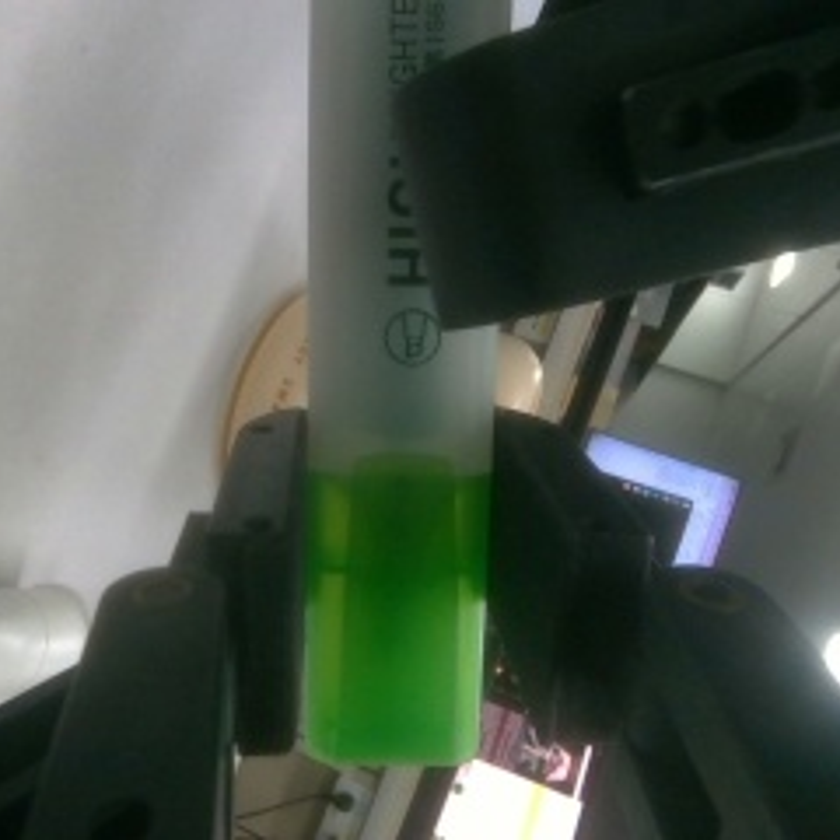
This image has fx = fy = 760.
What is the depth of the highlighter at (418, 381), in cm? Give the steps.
Physical size ≈ 2.0 cm
Edges: (309, 377), (491, 384)
Apparent size = √((491 − 309)² + (384 − 377)²) = 182 px
Depth = focal length × physical size / apparent size = 760 × 2.0 / 182 = 8.4 cm
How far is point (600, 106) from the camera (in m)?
0.06
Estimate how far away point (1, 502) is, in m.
0.18
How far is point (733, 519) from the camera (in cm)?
343.3
